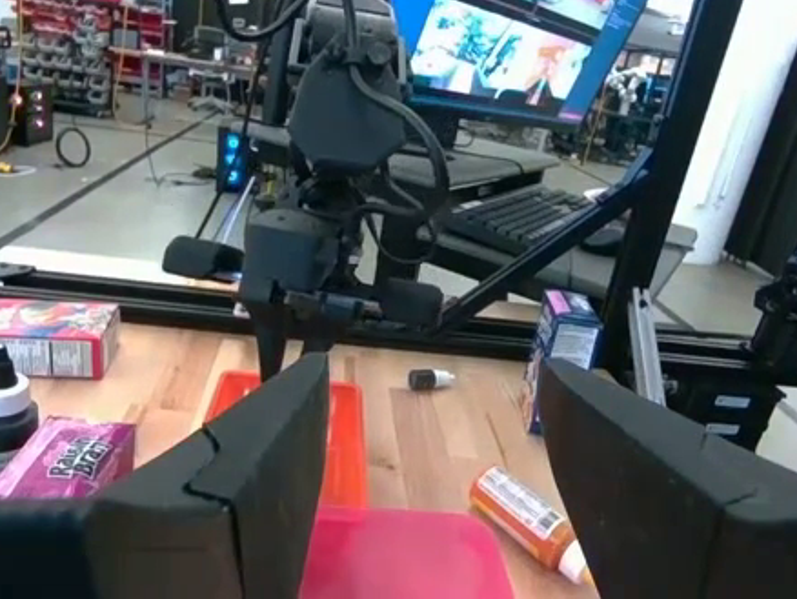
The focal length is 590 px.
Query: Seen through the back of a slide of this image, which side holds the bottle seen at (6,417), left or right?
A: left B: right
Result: B: right
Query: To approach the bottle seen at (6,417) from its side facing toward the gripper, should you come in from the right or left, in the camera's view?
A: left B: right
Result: B: right
